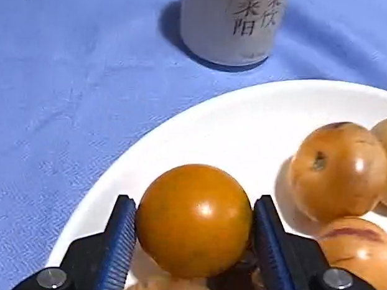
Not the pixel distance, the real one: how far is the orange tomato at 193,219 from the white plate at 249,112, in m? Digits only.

0.075

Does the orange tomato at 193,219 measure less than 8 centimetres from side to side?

Yes

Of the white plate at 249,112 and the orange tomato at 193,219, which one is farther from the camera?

white plate

